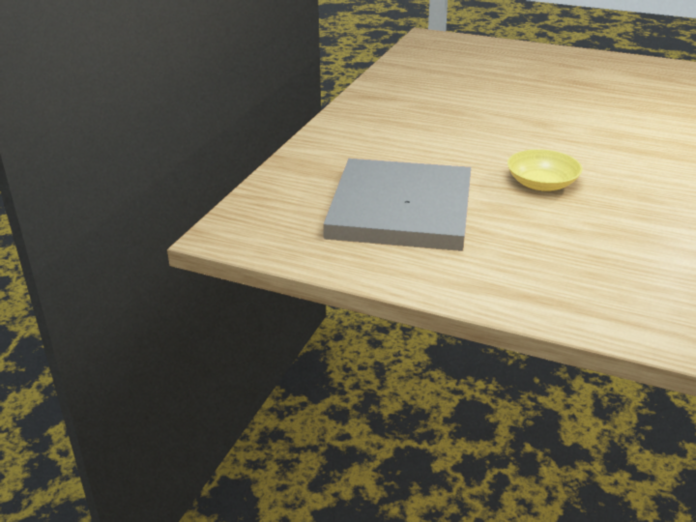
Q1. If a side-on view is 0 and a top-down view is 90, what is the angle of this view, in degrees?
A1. 34

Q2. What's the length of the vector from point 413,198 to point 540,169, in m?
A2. 0.247

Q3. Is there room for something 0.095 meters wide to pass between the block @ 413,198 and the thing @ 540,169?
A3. no

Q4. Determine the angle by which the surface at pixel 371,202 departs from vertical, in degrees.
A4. 90

